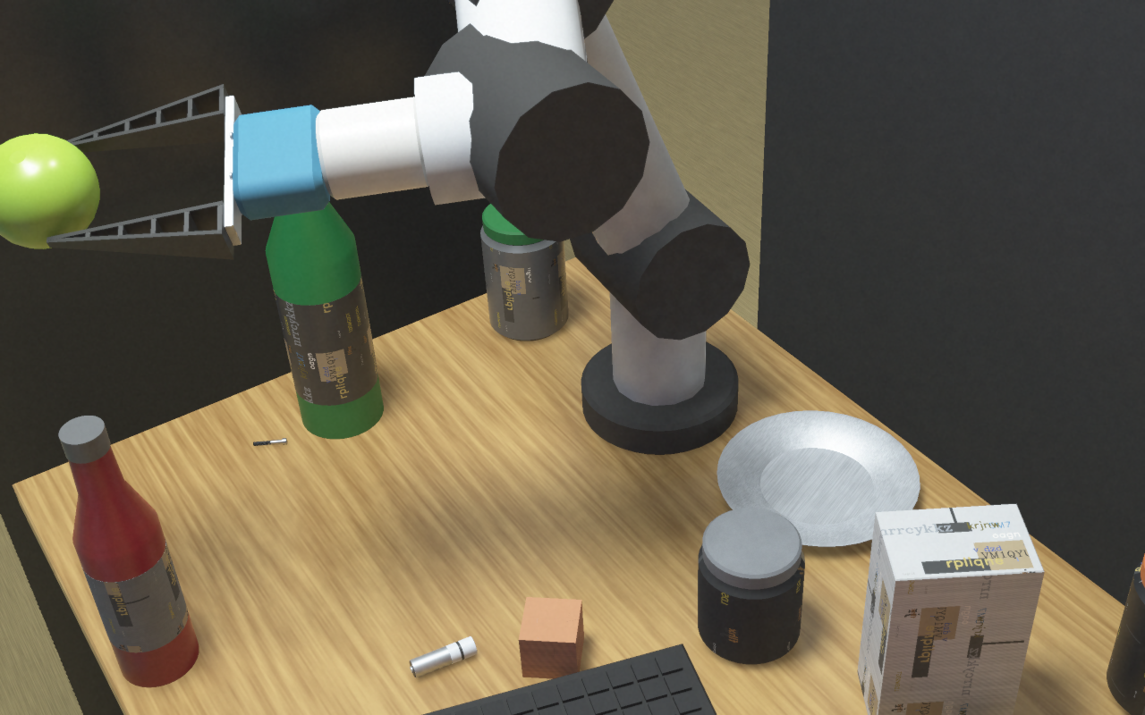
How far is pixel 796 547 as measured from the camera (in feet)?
3.330

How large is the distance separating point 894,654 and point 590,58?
0.463 meters

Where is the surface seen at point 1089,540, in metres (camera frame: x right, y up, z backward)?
(0.504, -0.178, -1.375)

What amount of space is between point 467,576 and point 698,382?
274 mm

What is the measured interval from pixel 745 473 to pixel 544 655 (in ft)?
0.875

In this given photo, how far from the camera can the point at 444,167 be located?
88.6 centimetres

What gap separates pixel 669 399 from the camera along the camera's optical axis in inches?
48.86

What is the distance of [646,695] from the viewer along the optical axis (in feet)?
3.332

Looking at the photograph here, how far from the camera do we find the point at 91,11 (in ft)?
4.377

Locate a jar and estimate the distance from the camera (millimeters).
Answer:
[522, 281], 1335 millimeters

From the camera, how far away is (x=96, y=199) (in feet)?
3.004

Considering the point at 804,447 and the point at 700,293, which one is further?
the point at 804,447

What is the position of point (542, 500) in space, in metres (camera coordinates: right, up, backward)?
(-0.026, -0.122, -1.207)

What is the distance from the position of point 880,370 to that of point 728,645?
602 mm

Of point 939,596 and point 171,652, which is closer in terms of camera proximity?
point 939,596

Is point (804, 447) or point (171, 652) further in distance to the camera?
point (804, 447)

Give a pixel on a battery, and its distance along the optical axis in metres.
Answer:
(443,657), 1.059 metres

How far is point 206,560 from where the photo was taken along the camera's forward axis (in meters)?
1.169

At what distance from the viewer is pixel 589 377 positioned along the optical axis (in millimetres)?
1280
